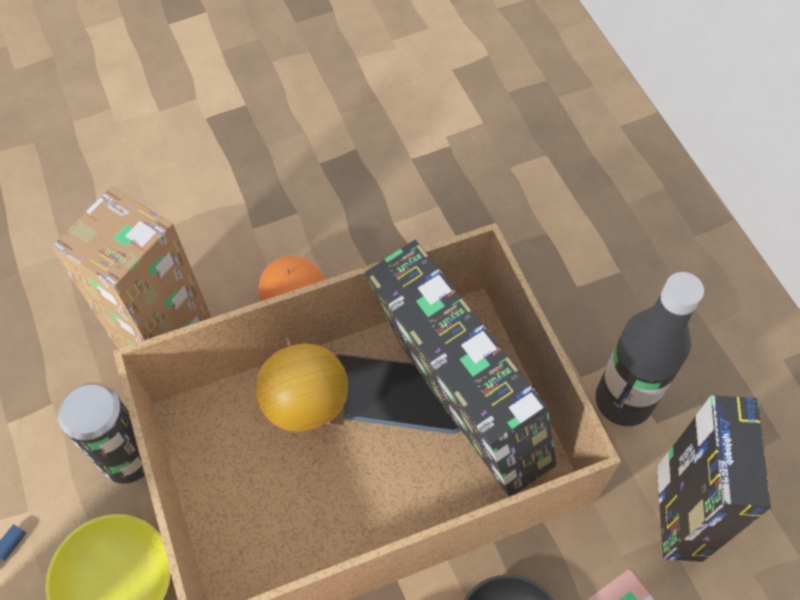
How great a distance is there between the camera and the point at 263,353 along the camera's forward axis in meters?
0.930

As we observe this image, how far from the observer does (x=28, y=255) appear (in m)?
1.021

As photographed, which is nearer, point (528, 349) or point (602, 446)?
point (602, 446)

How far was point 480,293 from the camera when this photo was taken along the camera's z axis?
3.248 feet

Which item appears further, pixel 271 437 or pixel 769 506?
pixel 271 437

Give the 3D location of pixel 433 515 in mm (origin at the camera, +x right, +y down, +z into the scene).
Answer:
(32, 206, 875)

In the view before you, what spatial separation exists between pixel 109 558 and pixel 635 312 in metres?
0.585

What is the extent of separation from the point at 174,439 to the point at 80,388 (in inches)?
5.56

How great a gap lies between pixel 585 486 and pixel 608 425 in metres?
0.126

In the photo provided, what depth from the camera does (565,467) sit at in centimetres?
89.7

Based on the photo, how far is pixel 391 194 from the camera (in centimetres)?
105.7

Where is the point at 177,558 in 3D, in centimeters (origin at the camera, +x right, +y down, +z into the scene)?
(-18.3, 21.2, 75.2)

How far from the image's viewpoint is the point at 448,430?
2.979 feet

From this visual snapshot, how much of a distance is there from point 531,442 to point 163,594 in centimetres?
35.6

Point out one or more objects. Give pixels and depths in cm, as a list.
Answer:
- can [102, 431]: 78.2 cm
- bottle [649, 353]: 78.9 cm

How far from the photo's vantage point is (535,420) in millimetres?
742

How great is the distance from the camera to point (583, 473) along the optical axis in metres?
0.773

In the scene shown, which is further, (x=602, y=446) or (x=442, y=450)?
(x=442, y=450)
